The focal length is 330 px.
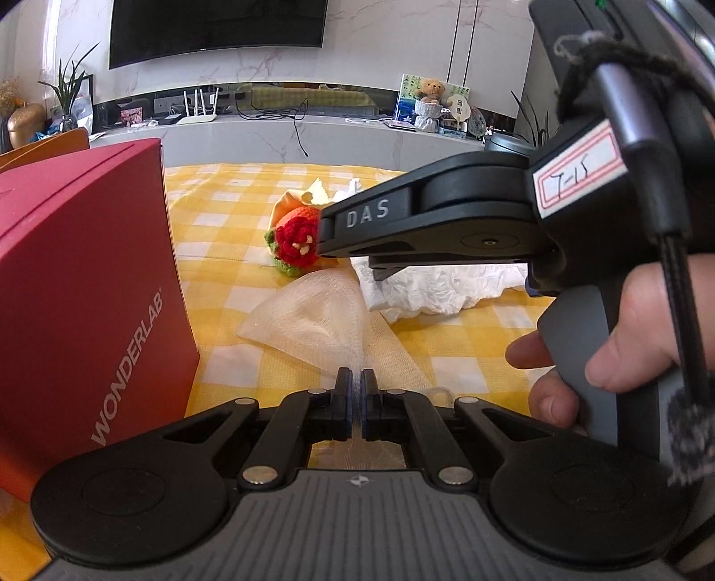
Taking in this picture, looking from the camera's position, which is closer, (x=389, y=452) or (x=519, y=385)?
(x=389, y=452)

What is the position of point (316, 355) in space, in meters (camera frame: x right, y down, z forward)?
(-0.022, 0.028, 0.167)

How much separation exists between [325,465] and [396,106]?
1742 millimetres

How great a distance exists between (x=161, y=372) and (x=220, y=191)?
26.6 centimetres

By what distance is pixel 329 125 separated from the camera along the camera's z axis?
1.307 m

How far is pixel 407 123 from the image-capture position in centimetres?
147.3

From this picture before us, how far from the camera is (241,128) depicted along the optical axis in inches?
49.71

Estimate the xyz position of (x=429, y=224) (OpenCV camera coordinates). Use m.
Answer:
(0.018, -0.020, 0.083)

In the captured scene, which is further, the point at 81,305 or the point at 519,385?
the point at 519,385

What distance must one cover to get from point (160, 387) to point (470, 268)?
211mm

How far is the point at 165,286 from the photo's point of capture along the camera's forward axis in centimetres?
11.6

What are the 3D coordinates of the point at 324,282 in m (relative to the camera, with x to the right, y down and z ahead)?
(-0.021, -0.011, 0.199)

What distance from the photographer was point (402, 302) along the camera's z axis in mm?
187

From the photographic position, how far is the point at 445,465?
0.061 m

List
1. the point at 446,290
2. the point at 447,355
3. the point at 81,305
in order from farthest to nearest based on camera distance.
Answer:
1. the point at 446,290
2. the point at 447,355
3. the point at 81,305

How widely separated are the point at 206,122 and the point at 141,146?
58.54 inches

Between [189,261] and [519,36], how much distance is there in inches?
77.97

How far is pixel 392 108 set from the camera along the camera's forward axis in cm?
150.2

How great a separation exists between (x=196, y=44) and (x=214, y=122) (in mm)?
450

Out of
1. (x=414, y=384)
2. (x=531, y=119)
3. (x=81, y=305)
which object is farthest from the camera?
(x=531, y=119)

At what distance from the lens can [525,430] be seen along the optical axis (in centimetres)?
7.4

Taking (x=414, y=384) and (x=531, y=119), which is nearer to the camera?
(x=414, y=384)

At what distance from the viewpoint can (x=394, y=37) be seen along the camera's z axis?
1.245 meters
